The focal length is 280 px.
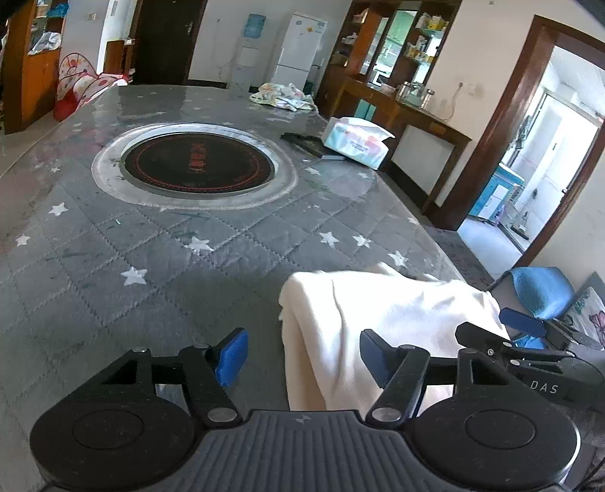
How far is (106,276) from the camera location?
0.187 m

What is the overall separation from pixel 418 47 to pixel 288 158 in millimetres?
2997

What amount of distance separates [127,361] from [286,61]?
407.0cm

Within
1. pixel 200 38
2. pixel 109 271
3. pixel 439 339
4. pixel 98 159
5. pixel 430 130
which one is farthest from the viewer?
pixel 200 38

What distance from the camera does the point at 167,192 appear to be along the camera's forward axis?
292 mm

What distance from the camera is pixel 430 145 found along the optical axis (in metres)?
2.095

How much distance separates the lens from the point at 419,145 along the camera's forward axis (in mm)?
2215

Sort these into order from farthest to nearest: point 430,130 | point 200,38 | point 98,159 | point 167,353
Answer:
point 200,38
point 430,130
point 98,159
point 167,353

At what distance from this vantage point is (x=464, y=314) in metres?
0.253

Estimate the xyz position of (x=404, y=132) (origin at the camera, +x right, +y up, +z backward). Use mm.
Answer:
(958, 1276, -2362)

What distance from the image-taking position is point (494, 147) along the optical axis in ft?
5.227

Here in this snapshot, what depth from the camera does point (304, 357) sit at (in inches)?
7.00

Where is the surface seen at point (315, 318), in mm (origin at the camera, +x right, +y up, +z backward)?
(7, -34, -180)

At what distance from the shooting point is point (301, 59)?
3.073 meters

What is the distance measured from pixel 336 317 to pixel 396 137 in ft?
8.850

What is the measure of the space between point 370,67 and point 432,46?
1.275 meters

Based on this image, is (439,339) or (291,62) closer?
(439,339)

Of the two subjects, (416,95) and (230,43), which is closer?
(416,95)

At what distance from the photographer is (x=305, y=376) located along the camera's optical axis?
17.0 cm

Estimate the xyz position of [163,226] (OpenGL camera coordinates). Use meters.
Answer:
(-0.138, 0.038, -0.250)

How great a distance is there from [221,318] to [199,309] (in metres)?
0.018

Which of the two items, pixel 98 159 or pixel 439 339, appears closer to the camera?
pixel 439 339

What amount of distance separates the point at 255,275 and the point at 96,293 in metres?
0.137
